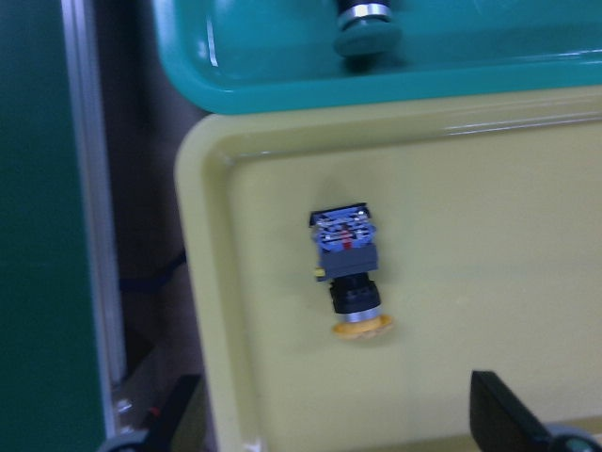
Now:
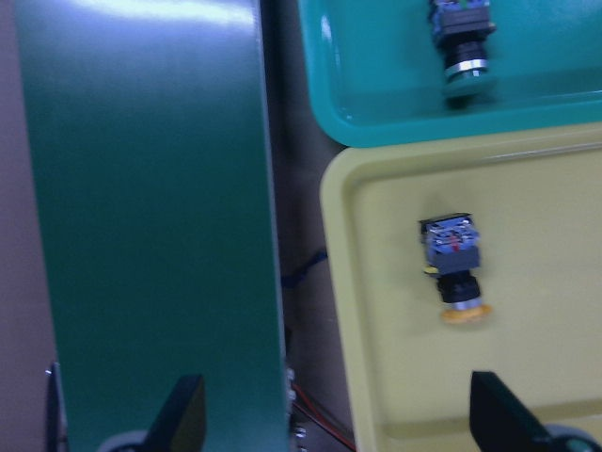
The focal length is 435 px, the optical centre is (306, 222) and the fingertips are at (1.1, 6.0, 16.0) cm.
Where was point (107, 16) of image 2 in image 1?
out of view
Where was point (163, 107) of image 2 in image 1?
out of view
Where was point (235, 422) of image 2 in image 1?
out of view
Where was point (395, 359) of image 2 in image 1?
[281, 381]
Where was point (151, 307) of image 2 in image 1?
out of view
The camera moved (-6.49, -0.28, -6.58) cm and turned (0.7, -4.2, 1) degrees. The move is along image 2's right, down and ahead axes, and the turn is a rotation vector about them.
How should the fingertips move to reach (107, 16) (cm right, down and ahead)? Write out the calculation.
In image 1: out of view, so can't triangulate
Depth by eye: about 26.0 cm
Right of the camera = (x - centre x) * depth / focal length = (107 - 306) * 26.0 / 435 = -11.9 cm
Down from the camera = (y - centre y) * depth / focal length = (16 - 222) * 26.0 / 435 = -12.3 cm
From the fingertips = (right, down, depth) - fingertips = (-11.9, -12.3, 26.0) - (1.1, 6.0, 16.0) = (-13.0, -18.3, 10.0) cm
Between the fingers? no
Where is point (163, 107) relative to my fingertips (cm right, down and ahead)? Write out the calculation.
In image 1: out of view, so can't triangulate
Depth by eye: about 26.5 cm
Right of the camera = (x - centre x) * depth / focal length = (163 - 306) * 26.5 / 435 = -8.7 cm
Down from the camera = (y - centre y) * depth / focal length = (107 - 222) * 26.5 / 435 = -7.0 cm
From the fingertips = (right, down, depth) - fingertips = (-8.7, -7.0, 26.5) - (1.1, 6.0, 16.0) = (-9.8, -13.0, 10.5) cm
Between the fingers? no
